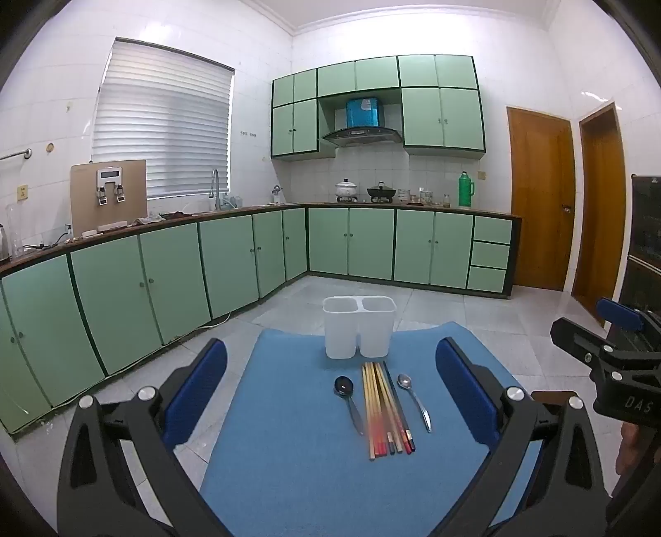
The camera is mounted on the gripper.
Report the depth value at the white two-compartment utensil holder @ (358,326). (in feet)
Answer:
1.7
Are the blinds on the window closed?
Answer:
Yes, the blinds are pulled down over the window.
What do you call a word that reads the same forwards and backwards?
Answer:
A palindrome
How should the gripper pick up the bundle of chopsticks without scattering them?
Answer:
Gather them together, then squeeze gently around the middle.
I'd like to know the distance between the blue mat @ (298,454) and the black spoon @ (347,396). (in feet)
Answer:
0.5
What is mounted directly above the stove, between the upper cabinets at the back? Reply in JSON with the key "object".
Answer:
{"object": "range hood"}
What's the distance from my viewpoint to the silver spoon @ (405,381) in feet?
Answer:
1.4
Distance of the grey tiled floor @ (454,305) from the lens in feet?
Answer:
6.4
